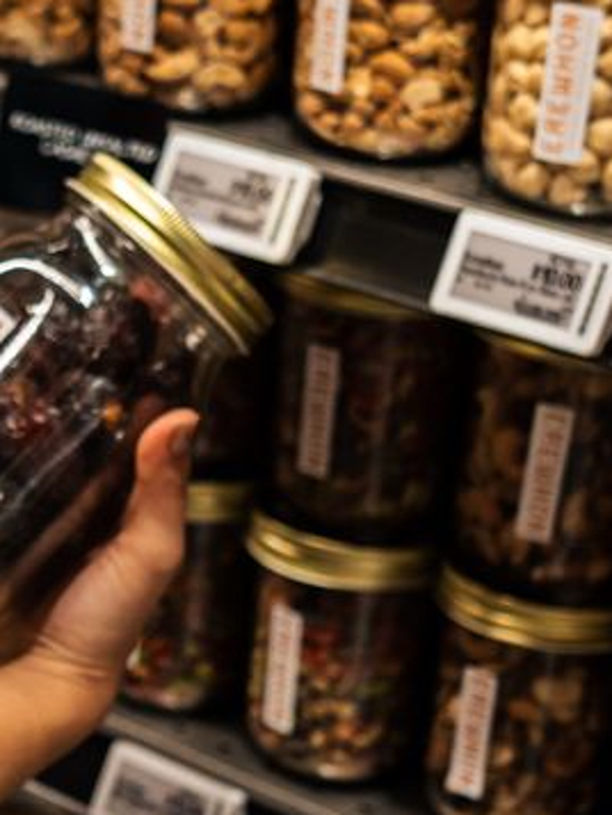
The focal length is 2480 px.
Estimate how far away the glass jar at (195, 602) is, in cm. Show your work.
Edges: (246, 486), (167, 716)
True size ≈ 15.4 cm
Size in the image = √((246 − 167)² + (716 − 486)²) = 243 px
Depth = focal length × true size / size in the image = 2480 × 15.4 / 243 = 157.2 cm
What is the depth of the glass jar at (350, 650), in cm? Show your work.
Edges: (335, 539), (335, 787)
True size ≈ 14.9 cm
Size in the image = 787 − 539 = 248 px
Depth = focal length × true size / size in the image = 2480 × 14.9 / 248 = 149.0 cm
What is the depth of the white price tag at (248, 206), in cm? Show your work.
Edges: (154, 176), (315, 222)
True size ≈ 9.0 cm
Size in the image = √((315 − 154)² + (222 − 176)²) = 167 px
Depth = focal length × true size / size in the image = 2480 × 9.0 / 167 = 133.7 cm
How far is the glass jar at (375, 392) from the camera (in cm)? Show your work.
Edges: (363, 293), (363, 543)
True size ≈ 14.5 cm
Size in the image = 543 − 293 = 250 px
Depth = focal length × true size / size in the image = 2480 × 14.5 / 250 = 143.8 cm
